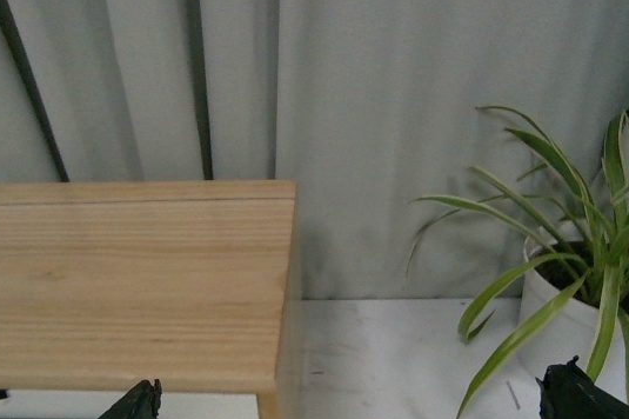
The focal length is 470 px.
the potted plant seen at (594, 248) sideways correction: right: 0.28 m
lens-to-potted plant seen at (594, 248) distance: 0.44 m
